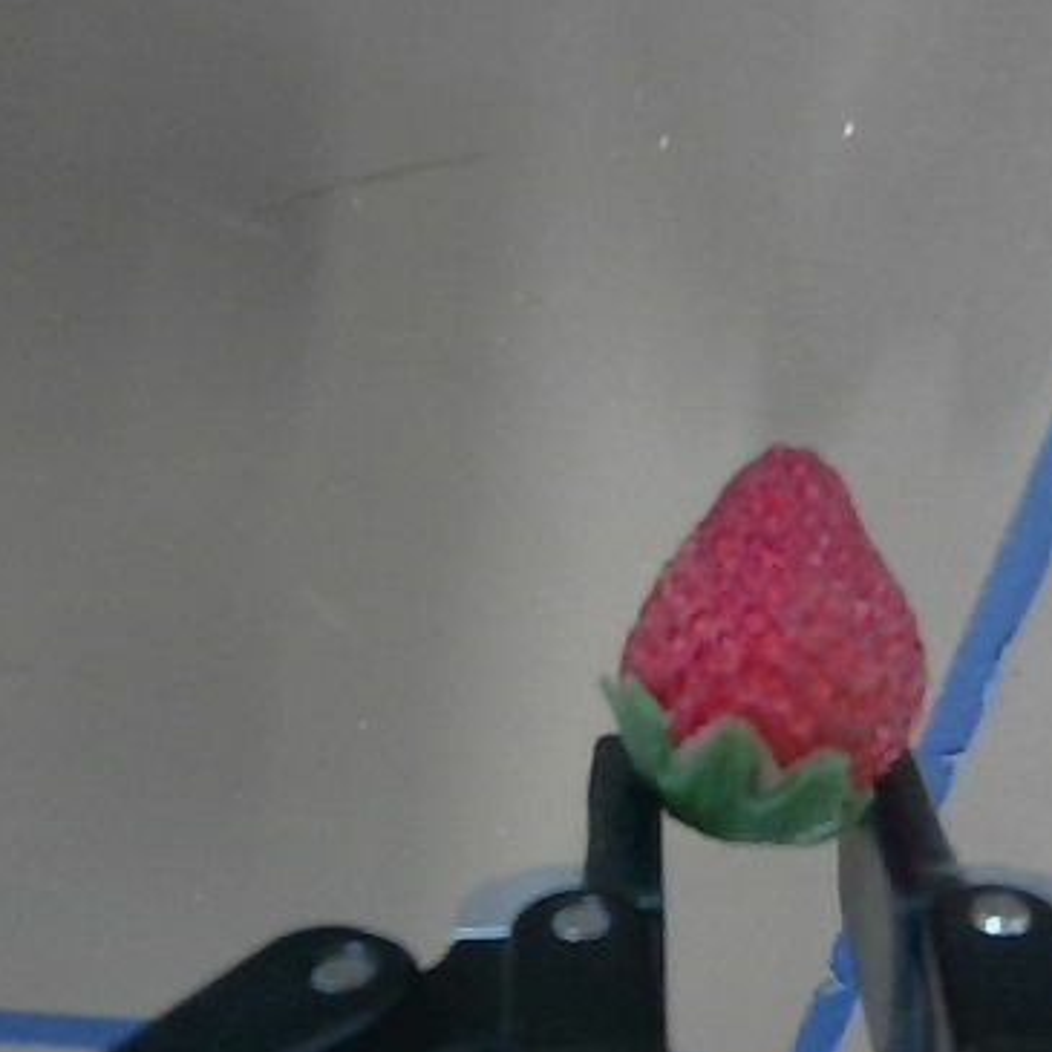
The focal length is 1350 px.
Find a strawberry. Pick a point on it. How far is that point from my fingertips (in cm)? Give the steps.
Where the fingertips would meet: pixel (754, 821), depth: about 15.9 cm
Strawberry: pixel (765, 698), depth: about 13.7 cm
Forward = object depth - fingertip depth = 13.7 - 15.9 = -2.2 cm
Right of the fingertips: about -0.1 cm
Down from the fingertips: about -1.8 cm
Total distance = sqrt(forward^2 + right^2 + down^2) = sqrt((-2.2)^2 + (-0.1)^2 + (-1.8)^2) = 2.8 cm
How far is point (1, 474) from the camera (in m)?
0.199
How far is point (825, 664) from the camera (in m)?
0.139
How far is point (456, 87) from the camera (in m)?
0.177
